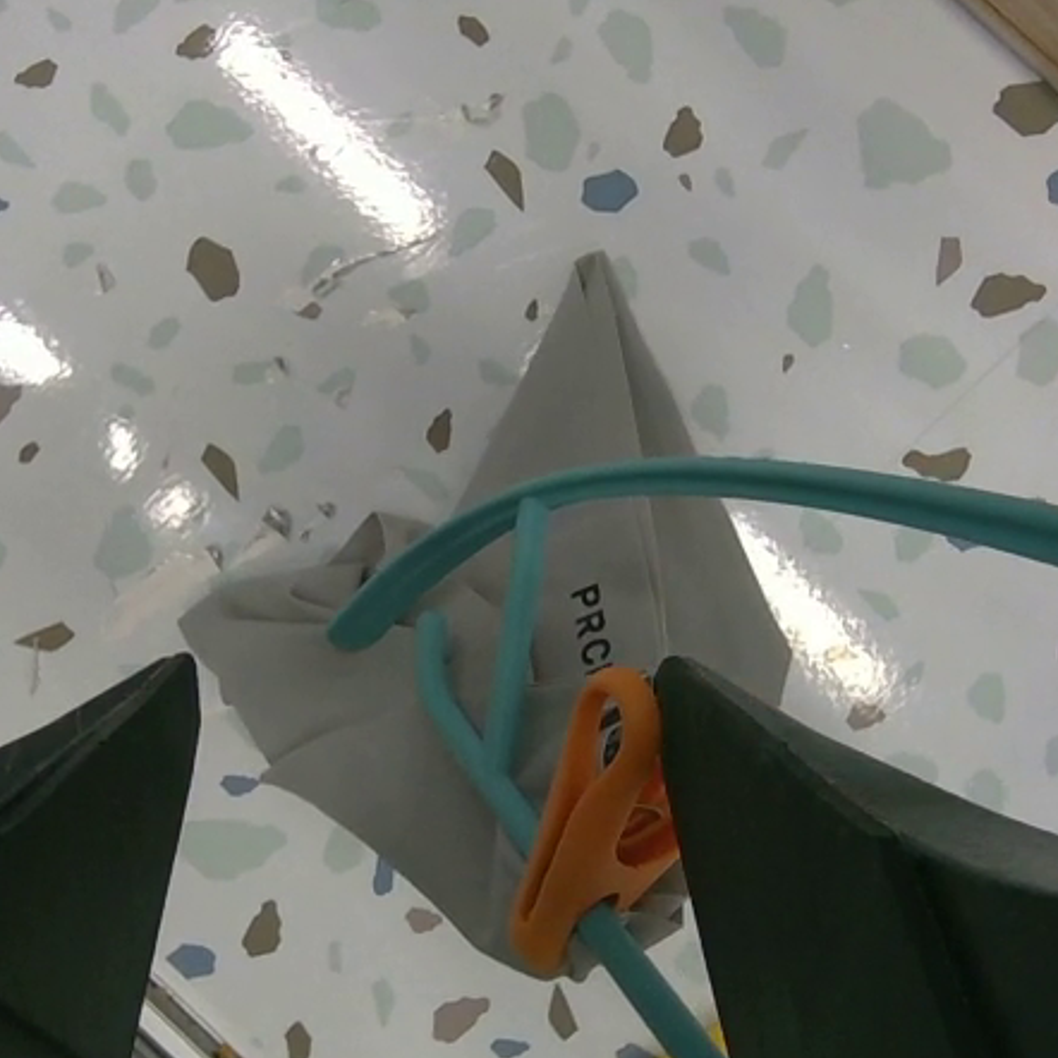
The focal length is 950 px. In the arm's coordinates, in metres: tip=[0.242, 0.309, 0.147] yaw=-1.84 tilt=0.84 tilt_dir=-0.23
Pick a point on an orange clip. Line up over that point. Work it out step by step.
Orange clip: pixel (609, 841)
Where the gripper would land: (446, 620)
Offset right in the image ≈ 0.028 m
Offset up in the image ≈ -0.023 m
Image right, in the arm's axes = (cos(yaw), sin(yaw)) = (cos(-1.84), sin(-1.84)) = (-0.266, -0.964)
Image up, in the arm's axes = (-sin(yaw), cos(yaw)) = (0.964, -0.266)
Move = offset right × image right + offset up × image up = 0.028 × (-0.266, -0.964) + (-0.023) × (0.964, -0.266) = (-0.030, -0.021) m
New position = tip + move = (0.242, 0.309) + (-0.030, -0.021) = (0.212, 0.288) m
Distance to move = √((-0.030)² + (-0.021)²) = 0.037 m
Already lined up (within 0.02 m)? 0.037 ≥ 0.02, so no
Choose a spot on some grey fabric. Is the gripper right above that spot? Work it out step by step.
Grey fabric: pixel (257, 625)
Where the gripper would land: (446, 620)
Offset right in the image ≈ -0.058 m
Offset up in the image ≈ -0.005 m
Image right, in the arm's axes = (cos(yaw), sin(yaw)) = (cos(-1.84), sin(-1.84)) = (-0.266, -0.964)
Image up, in the arm's axes = (-sin(yaw), cos(yaw)) = (0.964, -0.266)
Move = offset right × image right + offset up × image up = -0.058 × (-0.266, -0.964) + (-0.005) × (0.964, -0.266) = (0.011, 0.057) m
New position = tip + move = (0.242, 0.309) + (0.011, 0.057) = (0.253, 0.366) m
Distance to move = √(0.011² + 0.057²) = 0.058 m
Lined up (within 0.02 m)? 0.058 ≥ 0.02, so no
